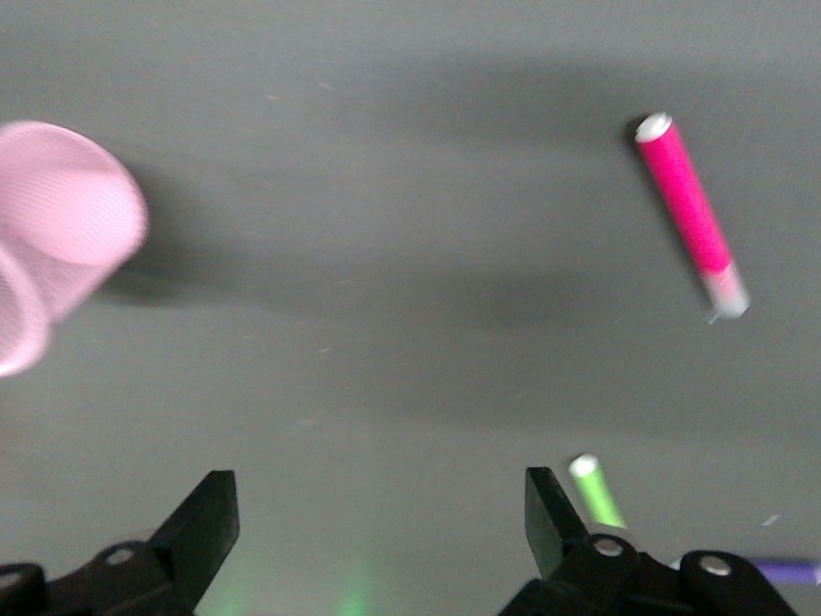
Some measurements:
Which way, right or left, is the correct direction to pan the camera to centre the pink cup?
Left
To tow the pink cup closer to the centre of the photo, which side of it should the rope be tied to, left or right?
Right
